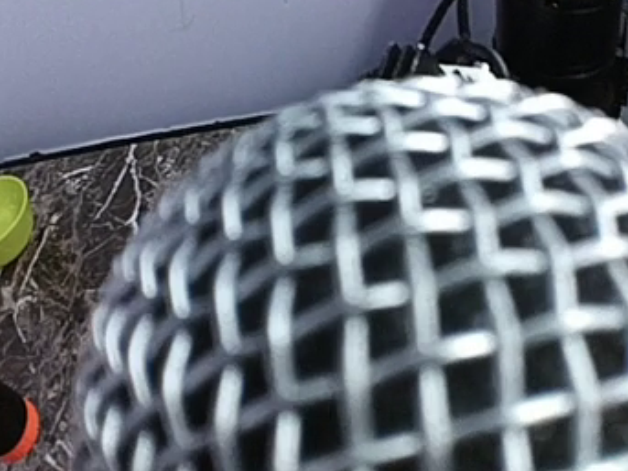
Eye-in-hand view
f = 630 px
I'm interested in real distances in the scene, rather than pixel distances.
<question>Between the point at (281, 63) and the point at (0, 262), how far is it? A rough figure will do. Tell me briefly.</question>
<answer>39 centimeters</answer>
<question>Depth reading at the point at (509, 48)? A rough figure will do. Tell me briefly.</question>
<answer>I'd say 26 centimeters.</answer>
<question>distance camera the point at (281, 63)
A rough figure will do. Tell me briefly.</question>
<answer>The depth is 73 centimeters.</answer>
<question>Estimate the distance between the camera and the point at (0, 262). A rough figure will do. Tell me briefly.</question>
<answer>Roughly 60 centimeters from the viewpoint.</answer>
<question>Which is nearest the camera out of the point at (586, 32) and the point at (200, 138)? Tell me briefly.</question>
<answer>The point at (586, 32).</answer>
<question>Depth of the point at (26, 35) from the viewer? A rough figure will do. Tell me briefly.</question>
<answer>It's roughly 69 centimeters from the lens.</answer>
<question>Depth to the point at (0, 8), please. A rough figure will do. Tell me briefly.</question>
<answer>The point at (0, 8) sits about 67 centimeters away.</answer>
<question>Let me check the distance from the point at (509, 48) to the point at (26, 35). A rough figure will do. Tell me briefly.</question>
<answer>64 centimeters</answer>
